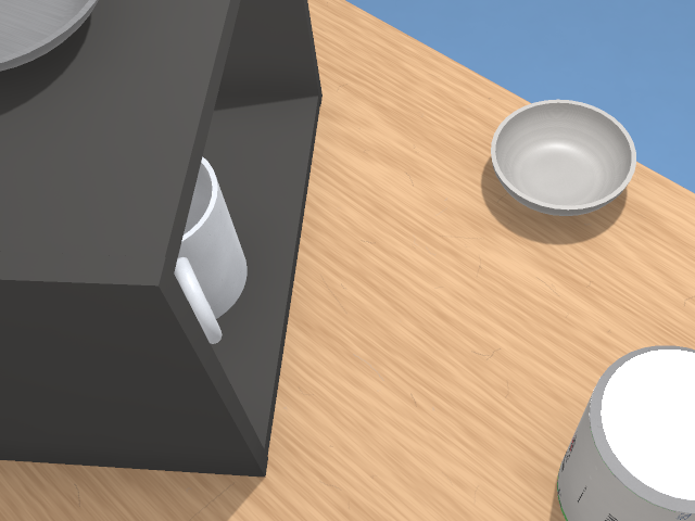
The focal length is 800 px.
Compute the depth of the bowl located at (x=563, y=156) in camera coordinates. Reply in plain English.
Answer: Roughly 54.3cm.
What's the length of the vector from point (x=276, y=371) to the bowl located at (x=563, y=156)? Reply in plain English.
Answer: That's roughly 24.5cm.
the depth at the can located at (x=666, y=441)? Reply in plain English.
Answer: It's roughly 32.7cm from the lens.
